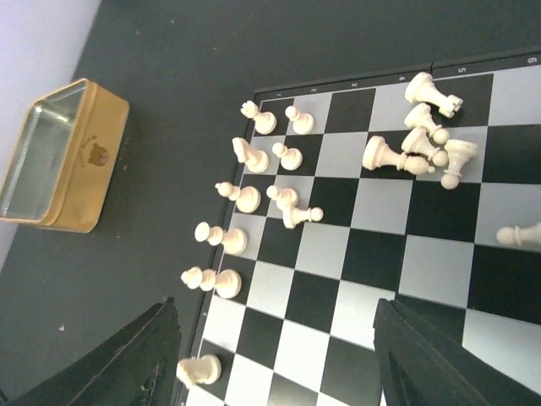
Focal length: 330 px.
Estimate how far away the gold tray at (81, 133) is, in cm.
40.7
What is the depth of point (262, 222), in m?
0.236
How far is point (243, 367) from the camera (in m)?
0.213
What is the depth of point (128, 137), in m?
0.414
